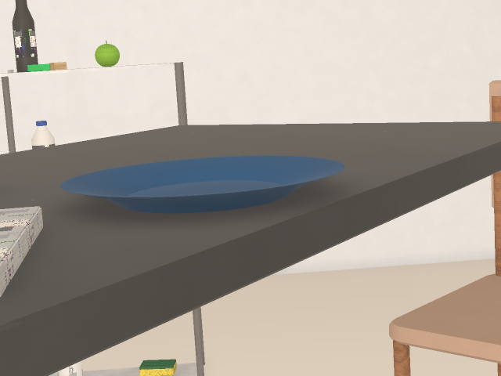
Relative to the camera, the plate near <203, 182> sits at a depth of 2.4 feet.
Comparing the point at <135, 114> with the point at <213, 177>, the nearer to the camera is the point at <213, 177>.
The estimated depth of the point at <268, 194> from the camera is 2.0 feet.
The point at <253, 91> has a depth from the camera of 12.1 feet.
In the real scene, the point at <250, 299> and the point at <213, 177> are separated by 9.0 feet, point to point.
The point at <99, 93> has a depth from the camera of 12.0 feet.
